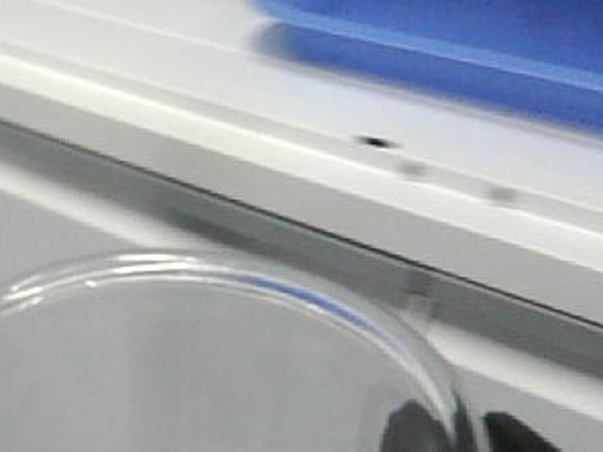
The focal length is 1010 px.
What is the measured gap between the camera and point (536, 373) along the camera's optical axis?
1.432 feet

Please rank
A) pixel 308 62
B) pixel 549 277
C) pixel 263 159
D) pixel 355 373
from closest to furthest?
pixel 355 373, pixel 549 277, pixel 263 159, pixel 308 62

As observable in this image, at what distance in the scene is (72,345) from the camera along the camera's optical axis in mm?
125

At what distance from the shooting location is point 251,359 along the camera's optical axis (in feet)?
0.412

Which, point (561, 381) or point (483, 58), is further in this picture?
point (483, 58)

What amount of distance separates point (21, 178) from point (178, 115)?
0.418 feet

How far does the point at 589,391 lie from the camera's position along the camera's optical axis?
42.8 centimetres

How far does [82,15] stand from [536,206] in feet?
0.919

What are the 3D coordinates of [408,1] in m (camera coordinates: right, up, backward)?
(0.059, 0.127, -0.580)

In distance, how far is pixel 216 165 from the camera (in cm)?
48.0

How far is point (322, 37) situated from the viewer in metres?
0.504

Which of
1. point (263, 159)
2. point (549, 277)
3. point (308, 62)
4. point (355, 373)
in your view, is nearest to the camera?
point (355, 373)

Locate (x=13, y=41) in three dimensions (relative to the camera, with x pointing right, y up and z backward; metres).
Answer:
(-0.159, 0.103, -0.542)

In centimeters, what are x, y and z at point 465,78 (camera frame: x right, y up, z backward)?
(7.6, 7.0, -48.8)

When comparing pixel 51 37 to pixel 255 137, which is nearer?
pixel 255 137

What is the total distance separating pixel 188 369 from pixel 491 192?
31.5 centimetres

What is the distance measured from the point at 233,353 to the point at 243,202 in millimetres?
361

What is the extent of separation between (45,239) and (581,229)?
300 millimetres

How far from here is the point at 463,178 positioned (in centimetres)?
43.4

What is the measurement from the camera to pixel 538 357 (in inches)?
17.08

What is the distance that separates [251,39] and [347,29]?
61mm

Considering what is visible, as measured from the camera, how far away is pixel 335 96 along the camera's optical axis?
0.487 meters

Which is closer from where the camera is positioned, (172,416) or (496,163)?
(172,416)
